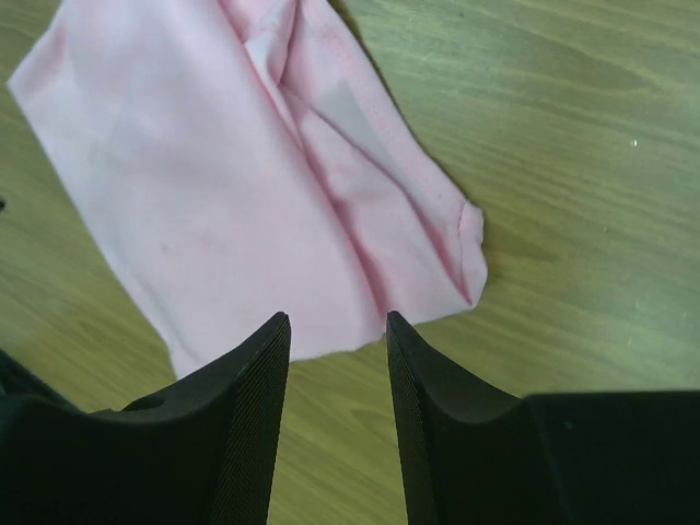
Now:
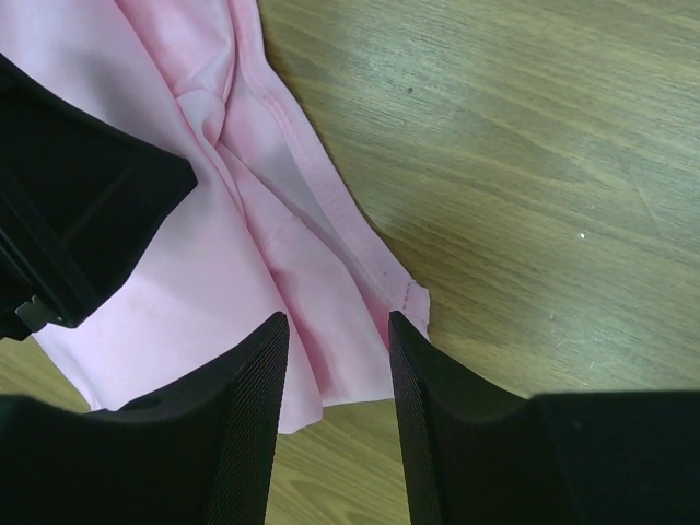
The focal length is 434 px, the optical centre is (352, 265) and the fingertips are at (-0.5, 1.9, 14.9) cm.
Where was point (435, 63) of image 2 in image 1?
out of view
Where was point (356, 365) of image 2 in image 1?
[413, 288]
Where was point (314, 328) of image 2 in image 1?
[373, 254]
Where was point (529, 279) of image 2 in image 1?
[582, 192]
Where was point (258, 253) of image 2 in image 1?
[319, 187]
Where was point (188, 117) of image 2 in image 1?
[255, 57]
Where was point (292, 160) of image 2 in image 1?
[351, 95]
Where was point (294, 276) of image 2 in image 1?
[354, 205]
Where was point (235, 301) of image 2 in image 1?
[300, 232]
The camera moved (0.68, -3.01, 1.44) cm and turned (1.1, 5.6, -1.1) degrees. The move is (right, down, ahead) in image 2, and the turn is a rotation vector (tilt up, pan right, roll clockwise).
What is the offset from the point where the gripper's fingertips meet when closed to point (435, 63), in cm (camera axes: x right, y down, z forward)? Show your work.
In image 1: out of view, so can't triangulate
Depth ≈ 15.8 cm
Right of the camera = (x − centre x) × depth / focal length = (435 − 352) × 15.8 / 434 = 3.0 cm
Down from the camera = (y − centre y) × depth / focal length = (63 − 265) × 15.8 / 434 = -7.4 cm
Offset = (right, down, depth) − fingertips = (3.0, -7.4, 15.8) − (-0.5, 1.9, 14.9) = (3.5, -9.3, 0.9) cm
Between the fingers? no
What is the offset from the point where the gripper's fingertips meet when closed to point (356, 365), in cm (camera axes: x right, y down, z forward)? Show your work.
In image 1: (413, 288)
Lens distortion: small
Without the rotation = (413, 288) rotated by (-1.1, -5.6, 1.1) degrees = (370, 297)
Parallax in y = 297 − 365 = -68 px
Pixels from centre = 297 − 265 = 32 px
Depth = (focal length × move down − pixels from centre × move ahead) / parallax = (434 × (-3.01) − 32 × 1.44) / (-68) = (-1306.34 − 46.08) / (-68) = -1352.42 / (-68) = 19.9 cm
Right of the camera = (x − centre x) × depth / focal length = (356 − 352) × 19.9 / 434 = 0.2 cm
Down from the camera = (y − centre y) × depth / focal length = (365 − 265) × 19.9 / 434 = 4.6 cm
Offset = (right, down, depth) − fingertips = (0.2, 4.6, 19.9) − (-0.5, 1.9, 14.9) = (0.7, 2.7, 5.0) cm
Between the fingers? no
